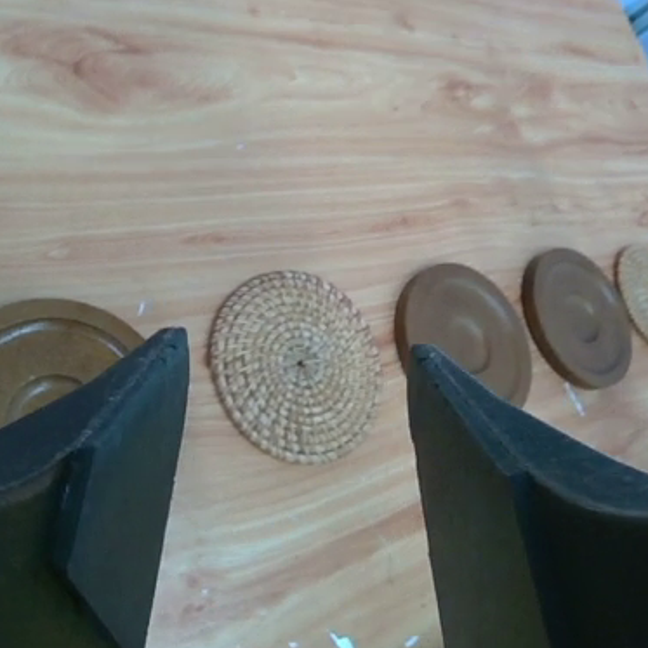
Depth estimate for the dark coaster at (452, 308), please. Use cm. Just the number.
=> 44.1
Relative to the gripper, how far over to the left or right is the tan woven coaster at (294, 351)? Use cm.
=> 0.4 left
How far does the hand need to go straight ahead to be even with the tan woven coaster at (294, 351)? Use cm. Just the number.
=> 12.0
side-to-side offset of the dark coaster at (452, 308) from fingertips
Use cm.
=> 9.6 right
